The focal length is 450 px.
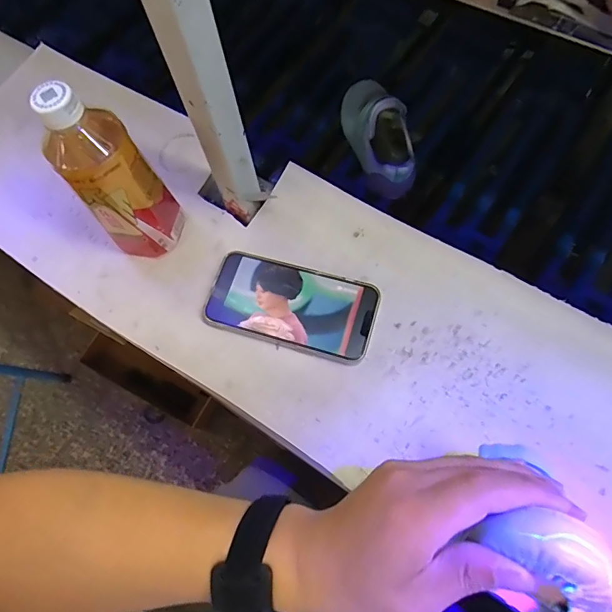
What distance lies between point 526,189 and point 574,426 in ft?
1.008

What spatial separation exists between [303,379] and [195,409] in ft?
2.620

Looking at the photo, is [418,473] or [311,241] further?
[311,241]

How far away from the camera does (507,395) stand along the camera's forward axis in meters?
0.400

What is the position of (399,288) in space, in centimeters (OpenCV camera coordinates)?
(9.2, -1.7, 44.3)

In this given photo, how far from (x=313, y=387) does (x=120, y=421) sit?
89.9 cm

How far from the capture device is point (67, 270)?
1.550 ft

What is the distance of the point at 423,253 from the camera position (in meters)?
0.451

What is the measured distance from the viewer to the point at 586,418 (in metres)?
0.389

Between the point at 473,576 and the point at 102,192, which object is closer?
the point at 473,576

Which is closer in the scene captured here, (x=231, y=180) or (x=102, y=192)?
(x=102, y=192)

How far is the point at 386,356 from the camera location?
0.420 metres

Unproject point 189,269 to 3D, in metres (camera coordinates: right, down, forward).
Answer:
(-0.119, -0.037, 0.458)

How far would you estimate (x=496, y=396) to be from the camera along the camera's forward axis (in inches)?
15.77

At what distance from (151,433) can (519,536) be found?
1057mm

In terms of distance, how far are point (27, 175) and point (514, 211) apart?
57.7 centimetres

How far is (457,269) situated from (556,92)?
12.75 inches

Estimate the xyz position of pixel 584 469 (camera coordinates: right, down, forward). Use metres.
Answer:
(0.235, 0.138, 0.377)

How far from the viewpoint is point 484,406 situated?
0.398 m

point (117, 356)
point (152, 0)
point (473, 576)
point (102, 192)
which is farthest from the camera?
point (117, 356)

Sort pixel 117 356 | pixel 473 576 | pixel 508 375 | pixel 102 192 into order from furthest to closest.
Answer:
pixel 117 356 > pixel 508 375 > pixel 102 192 > pixel 473 576

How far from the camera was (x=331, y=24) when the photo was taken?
647mm

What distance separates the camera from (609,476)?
37.3cm
